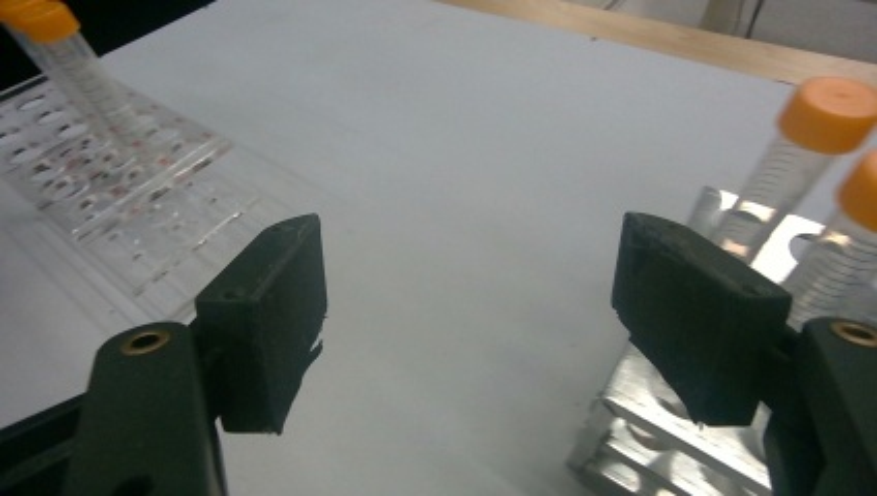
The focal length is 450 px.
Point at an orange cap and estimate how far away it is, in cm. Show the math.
Location: (830, 114)
Opposite edges: (813, 149), (848, 78)
Size in pixels = sqrt((848 - 813)^2 + (149 - 78)^2) = 79 px
Actual size: about 2.1 cm
Distance from the camera = focal length * actual size / size in pixels = 450 * 2.1 / 79 = 12.0 cm
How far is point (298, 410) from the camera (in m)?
0.20
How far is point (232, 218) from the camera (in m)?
0.24
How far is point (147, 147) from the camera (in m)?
0.22
